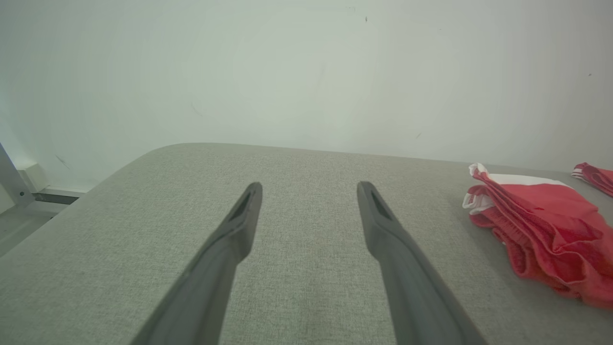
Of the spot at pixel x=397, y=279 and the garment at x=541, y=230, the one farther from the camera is the garment at x=541, y=230.
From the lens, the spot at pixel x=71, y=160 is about 671 mm away.
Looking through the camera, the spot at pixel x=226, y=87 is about 570 mm away.
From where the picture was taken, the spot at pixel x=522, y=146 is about 625 mm away.
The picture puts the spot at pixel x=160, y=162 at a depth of 393 mm.
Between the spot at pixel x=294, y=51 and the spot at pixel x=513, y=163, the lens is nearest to the spot at pixel x=294, y=51.
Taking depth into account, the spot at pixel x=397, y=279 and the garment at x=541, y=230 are 230 mm apart.
